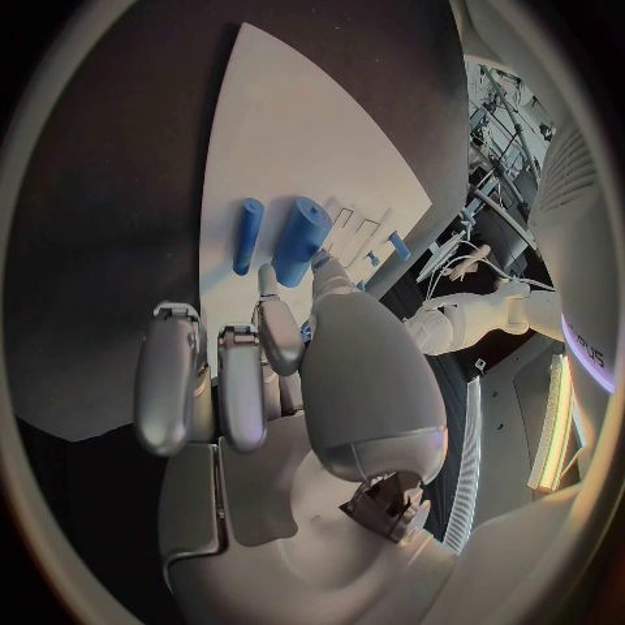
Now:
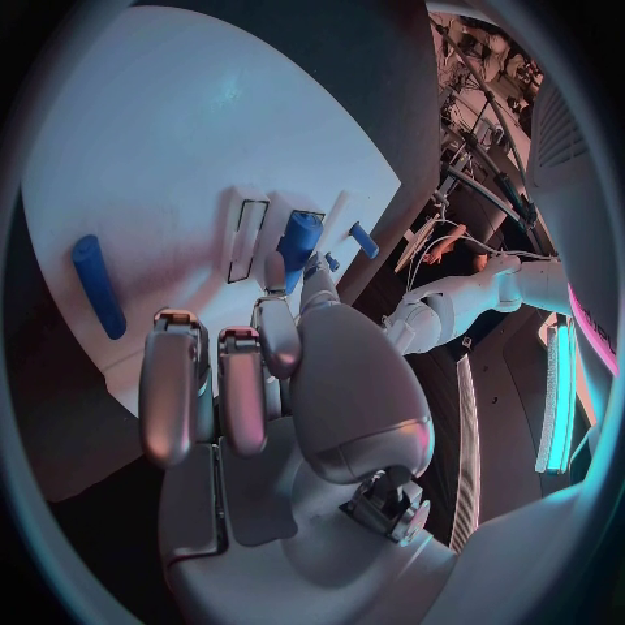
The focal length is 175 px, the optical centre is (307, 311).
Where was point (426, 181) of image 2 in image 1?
[453, 201]
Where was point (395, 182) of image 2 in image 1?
[426, 201]
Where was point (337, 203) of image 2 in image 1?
[385, 216]
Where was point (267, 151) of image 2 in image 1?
[356, 178]
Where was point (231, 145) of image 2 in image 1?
[340, 171]
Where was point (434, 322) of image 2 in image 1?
[447, 328]
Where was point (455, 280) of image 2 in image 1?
[469, 296]
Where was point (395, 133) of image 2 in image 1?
[431, 167]
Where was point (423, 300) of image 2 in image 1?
[440, 308]
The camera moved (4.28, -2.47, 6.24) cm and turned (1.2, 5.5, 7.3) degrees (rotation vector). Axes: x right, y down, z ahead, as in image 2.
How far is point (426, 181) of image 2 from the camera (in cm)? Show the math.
In image 1: (453, 201)
Lens distortion: too large to triangulate
Depth ≈ 35.1 cm
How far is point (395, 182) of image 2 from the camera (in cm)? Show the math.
In image 1: (426, 201)
Lens distortion: too large to triangulate
Depth ≈ 23.5 cm
